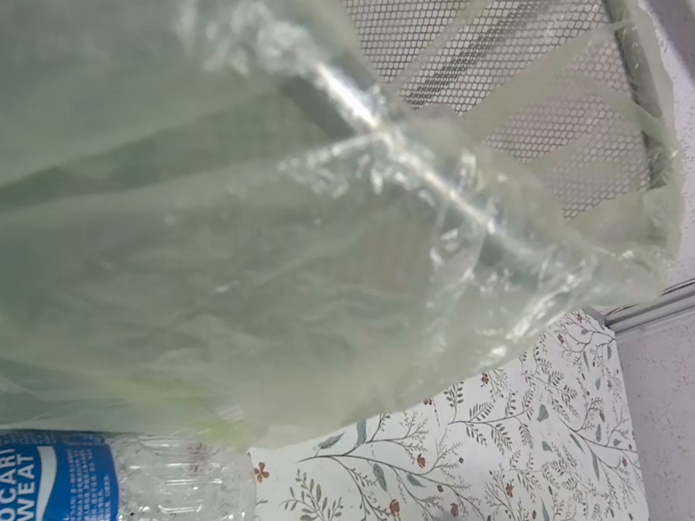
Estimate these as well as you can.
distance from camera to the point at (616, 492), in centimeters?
Somewhere near 62.1cm.
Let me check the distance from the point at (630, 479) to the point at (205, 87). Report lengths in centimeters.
About 77.6cm apart.
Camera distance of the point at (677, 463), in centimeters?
I'd estimate 71.1cm.
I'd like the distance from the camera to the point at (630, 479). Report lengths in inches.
I'd say 25.9in.
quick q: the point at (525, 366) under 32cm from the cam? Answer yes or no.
no
